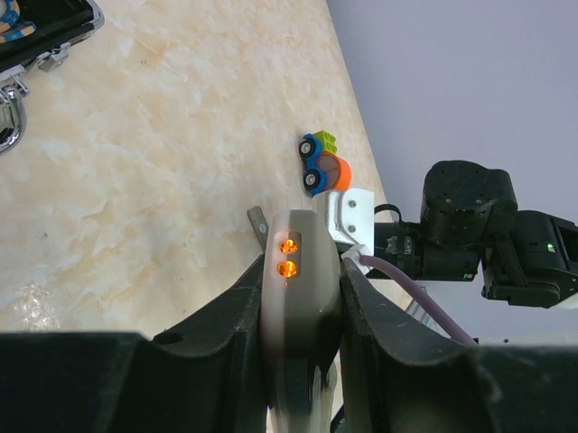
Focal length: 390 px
the point at (16, 316) depth:
9 in
line length the point at (375, 133) to the point at (16, 316):
31 in
estimated 3D distance, the point at (508, 107) to the point at (365, 23):
14 in
more remote of the point at (398, 188) and the point at (246, 221):
The point at (398, 188)
